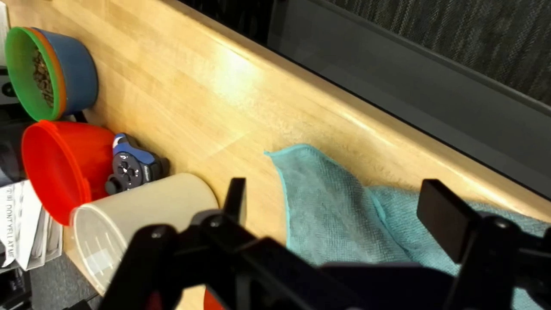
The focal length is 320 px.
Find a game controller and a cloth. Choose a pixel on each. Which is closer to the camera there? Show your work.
Game controller: at (140, 168), depth ≈ 36.1 cm
Cloth: at (354, 223), depth ≈ 24.8 cm
Depths: 24.8 < 36.1
Closer: cloth
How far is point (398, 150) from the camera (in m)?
0.233
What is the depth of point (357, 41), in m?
1.234
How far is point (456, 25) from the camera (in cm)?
105.3
